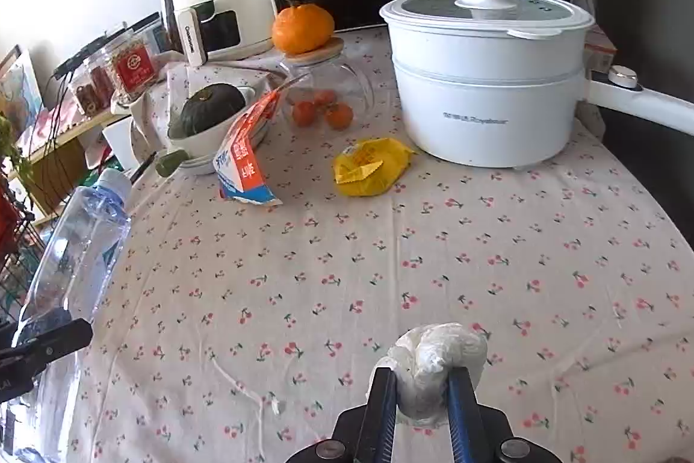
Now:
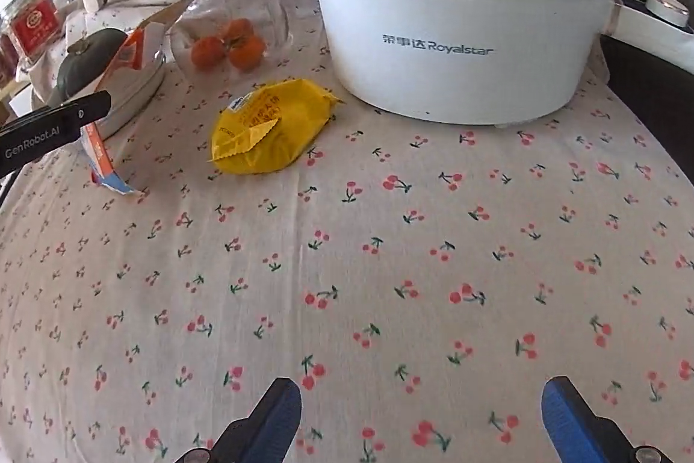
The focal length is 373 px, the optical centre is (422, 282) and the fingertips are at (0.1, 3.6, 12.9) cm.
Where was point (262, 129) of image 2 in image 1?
[371, 167]
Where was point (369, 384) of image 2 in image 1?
[443, 305]
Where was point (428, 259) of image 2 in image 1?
[475, 242]
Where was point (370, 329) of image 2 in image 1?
[443, 277]
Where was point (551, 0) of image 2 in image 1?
[540, 88]
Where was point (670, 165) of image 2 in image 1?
[635, 185]
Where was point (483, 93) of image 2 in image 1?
[504, 148]
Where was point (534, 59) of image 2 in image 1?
[533, 124]
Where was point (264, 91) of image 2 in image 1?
[365, 144]
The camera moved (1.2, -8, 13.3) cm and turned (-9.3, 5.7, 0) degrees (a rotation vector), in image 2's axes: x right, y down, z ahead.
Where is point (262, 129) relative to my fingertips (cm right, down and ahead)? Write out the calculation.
Match in image 1: (371, 167)
Lens distortion: too large to triangulate
Estimated depth ≈ 20.1 cm
Right of the camera ≈ -9.9 cm
Down from the camera ≈ -9.5 cm
Offset = (right, down, depth) − fingertips = (-9.9, -9.5, 20.1) − (0.1, 3.6, 12.9) = (-10.0, -13.1, 7.2) cm
Would the fingertips close on that exact spot? no
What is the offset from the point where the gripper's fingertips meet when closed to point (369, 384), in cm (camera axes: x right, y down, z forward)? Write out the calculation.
Match in image 1: (443, 305)
Lens distortion: small
With the camera's turn undone = (443, 305) rotated by (9.3, -5.7, 0) degrees = (406, 244)
Disparity in y = 244 − 384 = -140 px
Pixels from centre = 244 − 282 = -38 px
Depth = (focal length × move down − pixels from centre × move ahead) ÷ disparity = (373 × (-8) − (-38) × 13.3) ÷ (-140) = (-2984 − (-505.4)) ÷ (-140) = -2478.6 ÷ (-140) = 17.7 cm
Right of the camera ≈ -2.6 cm
Down from the camera ≈ 5.0 cm
Offset = (right, down, depth) − fingertips = (-2.6, 5.0, 17.7) − (0.1, 3.6, 12.9) = (-2.7, 1.4, 4.8) cm
Would the fingertips close on that exact spot? no
